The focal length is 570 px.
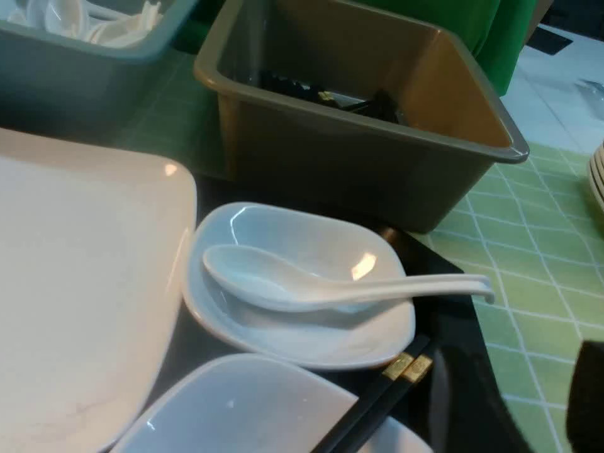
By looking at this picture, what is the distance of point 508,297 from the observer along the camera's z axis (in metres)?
0.40

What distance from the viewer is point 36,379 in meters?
0.26

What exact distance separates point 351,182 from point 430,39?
0.25 metres

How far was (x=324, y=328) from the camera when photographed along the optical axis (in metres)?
0.32

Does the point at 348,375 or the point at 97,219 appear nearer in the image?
the point at 348,375

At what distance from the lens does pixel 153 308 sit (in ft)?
0.98

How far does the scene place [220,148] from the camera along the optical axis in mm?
467

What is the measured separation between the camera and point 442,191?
0.41 m

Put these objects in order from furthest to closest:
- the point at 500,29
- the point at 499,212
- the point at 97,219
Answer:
the point at 500,29 > the point at 499,212 > the point at 97,219

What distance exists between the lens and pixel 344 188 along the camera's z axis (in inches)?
16.39

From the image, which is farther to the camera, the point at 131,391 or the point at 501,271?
the point at 501,271

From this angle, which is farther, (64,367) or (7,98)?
(7,98)

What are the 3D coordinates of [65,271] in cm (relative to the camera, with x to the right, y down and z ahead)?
(-12.7, 2.4, 31.2)

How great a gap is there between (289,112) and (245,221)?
0.08 metres

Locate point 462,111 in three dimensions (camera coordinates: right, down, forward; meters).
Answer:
(0.137, -0.098, 0.485)

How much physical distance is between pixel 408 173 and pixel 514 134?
79 millimetres

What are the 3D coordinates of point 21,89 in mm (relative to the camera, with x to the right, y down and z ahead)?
(-184, -90, 384)

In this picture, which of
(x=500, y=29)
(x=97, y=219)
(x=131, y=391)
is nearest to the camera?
(x=131, y=391)

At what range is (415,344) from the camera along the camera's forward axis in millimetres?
284

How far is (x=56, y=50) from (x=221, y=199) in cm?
13.6

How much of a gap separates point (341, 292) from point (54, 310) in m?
0.15

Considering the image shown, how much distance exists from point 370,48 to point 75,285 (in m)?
0.41

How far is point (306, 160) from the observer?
1.306ft
